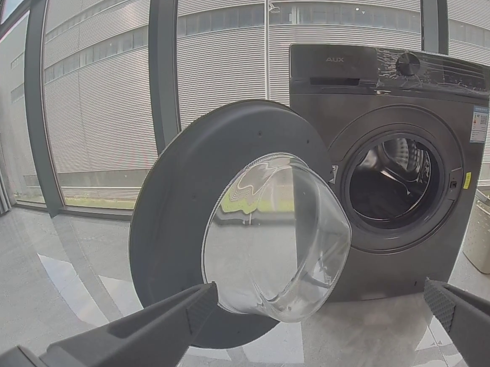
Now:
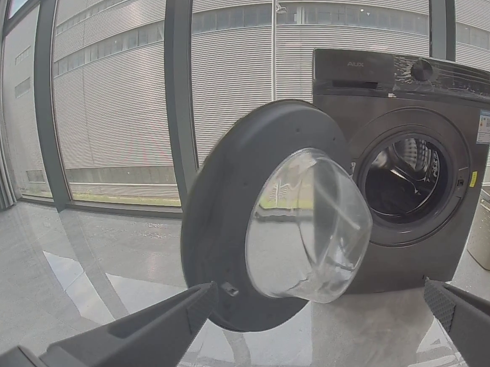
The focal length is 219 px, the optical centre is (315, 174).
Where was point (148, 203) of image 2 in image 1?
hidden
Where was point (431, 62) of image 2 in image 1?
[419, 55]
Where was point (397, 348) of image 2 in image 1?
[386, 359]
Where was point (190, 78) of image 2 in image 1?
[178, 81]
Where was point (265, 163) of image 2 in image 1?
[219, 172]
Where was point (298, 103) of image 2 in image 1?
[262, 104]
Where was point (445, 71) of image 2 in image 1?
[434, 65]
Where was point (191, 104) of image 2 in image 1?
[177, 107]
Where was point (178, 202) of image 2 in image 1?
hidden
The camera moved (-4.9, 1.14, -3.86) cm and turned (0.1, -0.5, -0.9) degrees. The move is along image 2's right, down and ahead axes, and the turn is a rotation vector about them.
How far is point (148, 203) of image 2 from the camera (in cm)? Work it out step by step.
Match in image 1: hidden, so can't triangulate
Depth ≈ 134.2 cm
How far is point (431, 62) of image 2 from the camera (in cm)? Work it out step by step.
Match in image 1: (419, 55)
Lens distortion: too large to triangulate
Depth ≈ 52.4 cm
